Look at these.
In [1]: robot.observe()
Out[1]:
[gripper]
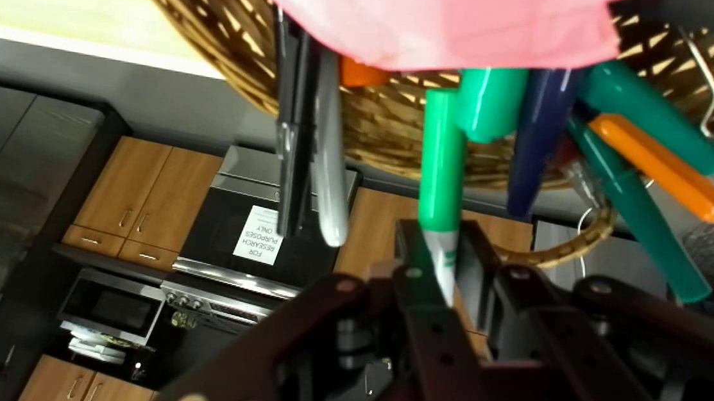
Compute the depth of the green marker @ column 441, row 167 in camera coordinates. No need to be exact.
14 cm

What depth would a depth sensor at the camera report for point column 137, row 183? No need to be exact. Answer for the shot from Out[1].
254 cm

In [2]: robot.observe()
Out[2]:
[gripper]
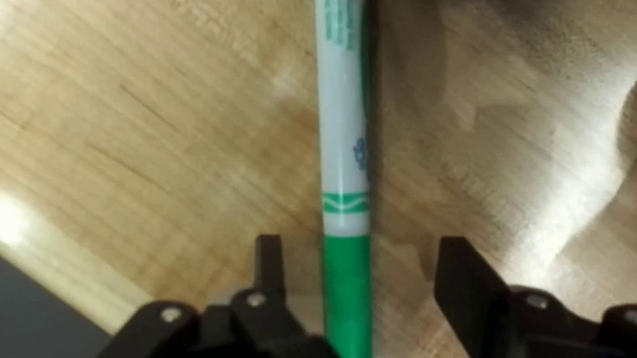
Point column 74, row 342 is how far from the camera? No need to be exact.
18 cm

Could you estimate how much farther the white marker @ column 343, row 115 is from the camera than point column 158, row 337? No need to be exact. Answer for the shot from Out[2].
6 cm

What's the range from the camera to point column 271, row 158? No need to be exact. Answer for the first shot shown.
252 cm

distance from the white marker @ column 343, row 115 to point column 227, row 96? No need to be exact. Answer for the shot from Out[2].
4 cm

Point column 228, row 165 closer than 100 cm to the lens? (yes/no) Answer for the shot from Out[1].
No

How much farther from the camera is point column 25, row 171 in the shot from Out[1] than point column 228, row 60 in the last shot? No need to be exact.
224 cm

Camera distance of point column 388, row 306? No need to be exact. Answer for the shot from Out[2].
18 cm

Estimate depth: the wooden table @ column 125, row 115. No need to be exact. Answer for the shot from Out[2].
17 cm

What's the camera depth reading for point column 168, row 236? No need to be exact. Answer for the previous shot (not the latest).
239 cm

